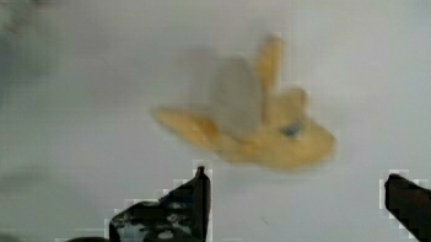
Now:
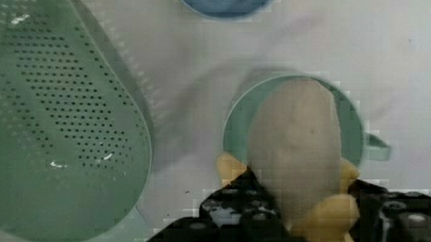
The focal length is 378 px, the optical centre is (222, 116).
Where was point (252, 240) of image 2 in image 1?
on the gripper
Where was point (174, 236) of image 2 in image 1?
on the gripper
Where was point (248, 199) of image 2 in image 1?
on the gripper
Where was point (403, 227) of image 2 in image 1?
on the gripper
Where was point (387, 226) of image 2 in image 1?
on the gripper
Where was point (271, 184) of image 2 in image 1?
moved
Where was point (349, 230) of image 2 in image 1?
on the gripper
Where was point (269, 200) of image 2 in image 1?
on the gripper
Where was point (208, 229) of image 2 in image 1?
on the gripper
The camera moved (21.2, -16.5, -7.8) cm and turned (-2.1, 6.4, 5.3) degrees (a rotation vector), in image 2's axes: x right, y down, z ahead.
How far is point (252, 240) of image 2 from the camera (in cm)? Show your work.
Match in image 1: it moves with the camera, so can't triangulate
Depth by eye: about 9.7 cm
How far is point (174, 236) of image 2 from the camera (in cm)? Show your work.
Match in image 1: it moves with the camera, so can't triangulate
Depth by eye: about 10.2 cm
